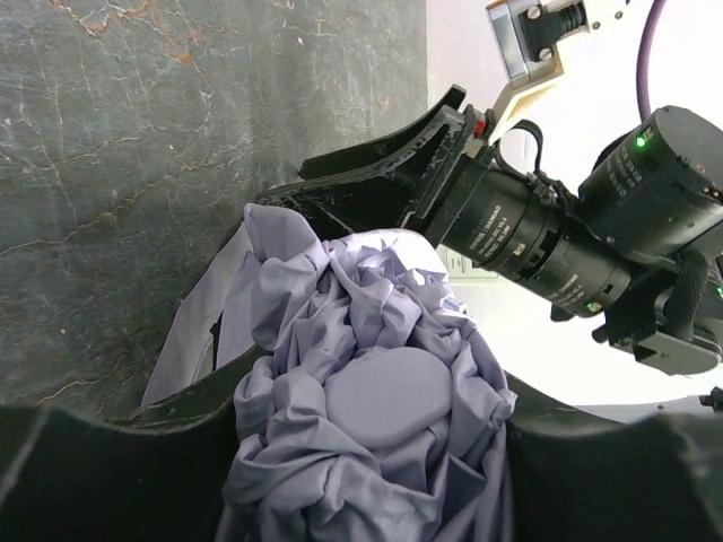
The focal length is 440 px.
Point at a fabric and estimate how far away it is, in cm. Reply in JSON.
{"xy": [328, 305], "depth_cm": 10.6}
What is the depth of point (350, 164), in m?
0.292
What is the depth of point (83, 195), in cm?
15.9
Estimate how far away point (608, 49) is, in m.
0.720
